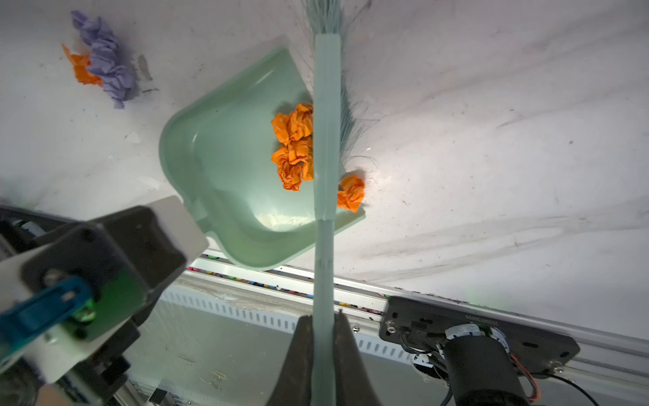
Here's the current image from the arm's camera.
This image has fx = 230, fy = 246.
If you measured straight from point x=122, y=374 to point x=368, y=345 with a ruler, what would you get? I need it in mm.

It comes to 281 mm.

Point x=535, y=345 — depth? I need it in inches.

Depth: 10 in.

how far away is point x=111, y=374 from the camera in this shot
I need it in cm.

Point x=111, y=374 sits about 12 cm away.

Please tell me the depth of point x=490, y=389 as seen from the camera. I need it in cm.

Estimated at 21 cm.

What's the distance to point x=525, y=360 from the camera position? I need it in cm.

Estimated at 26 cm.

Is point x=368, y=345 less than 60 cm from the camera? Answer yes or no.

Yes.

